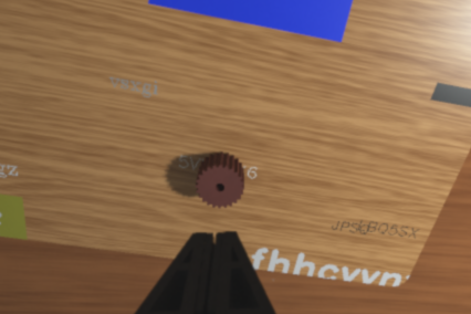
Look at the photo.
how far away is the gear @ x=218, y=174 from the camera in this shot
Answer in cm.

23.9

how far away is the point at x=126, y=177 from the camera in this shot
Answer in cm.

26.3

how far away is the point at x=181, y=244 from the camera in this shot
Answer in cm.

29.1

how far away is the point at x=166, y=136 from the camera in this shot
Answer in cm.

25.0

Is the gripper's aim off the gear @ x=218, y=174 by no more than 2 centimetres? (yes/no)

No

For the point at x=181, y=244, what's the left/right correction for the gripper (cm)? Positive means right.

-4.1

